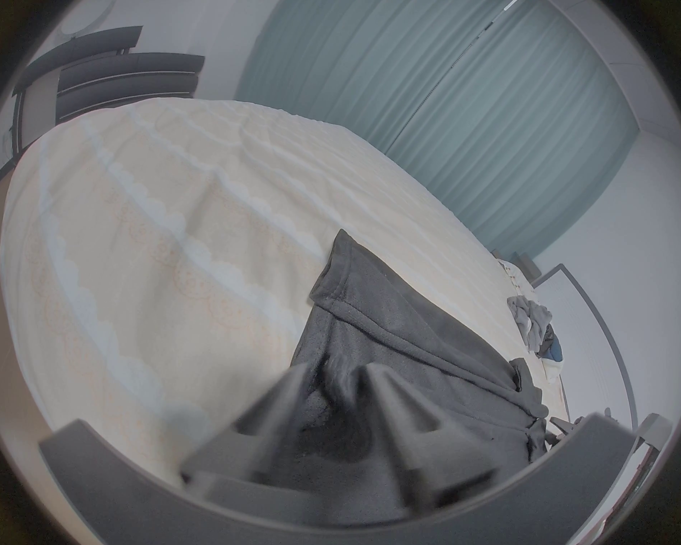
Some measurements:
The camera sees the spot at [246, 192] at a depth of 16.4 centimetres.
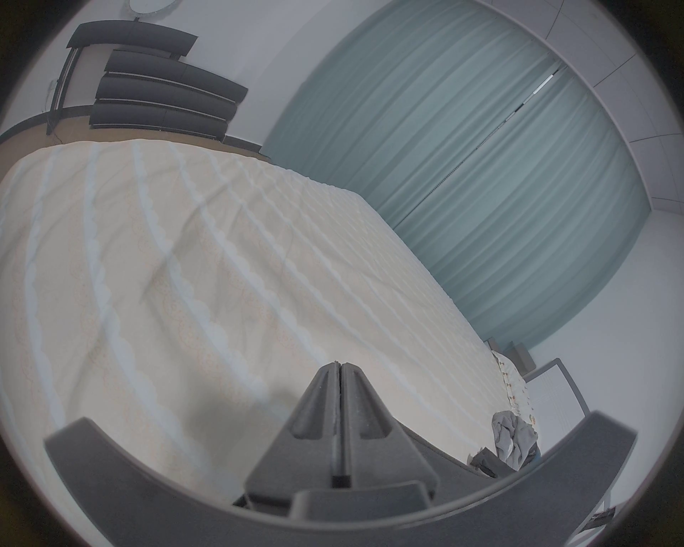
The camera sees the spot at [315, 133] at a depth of 142.0 centimetres.
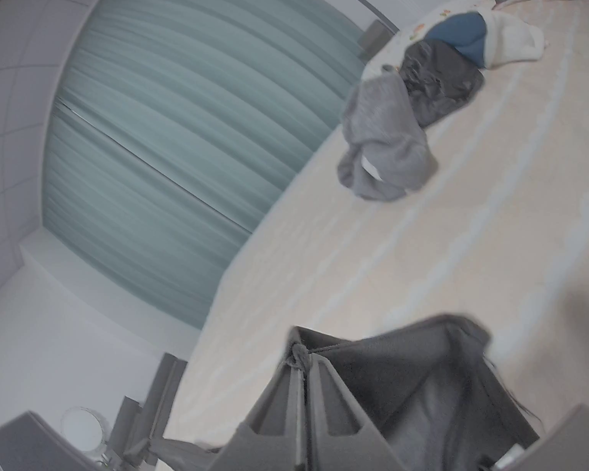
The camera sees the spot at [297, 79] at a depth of 112.8 centimetres.
